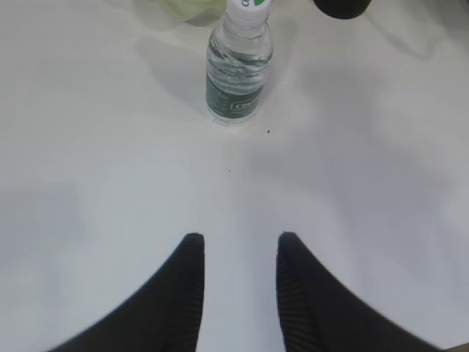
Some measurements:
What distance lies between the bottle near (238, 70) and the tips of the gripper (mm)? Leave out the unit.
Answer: 222
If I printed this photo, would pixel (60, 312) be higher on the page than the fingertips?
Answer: no
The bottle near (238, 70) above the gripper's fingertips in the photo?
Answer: yes
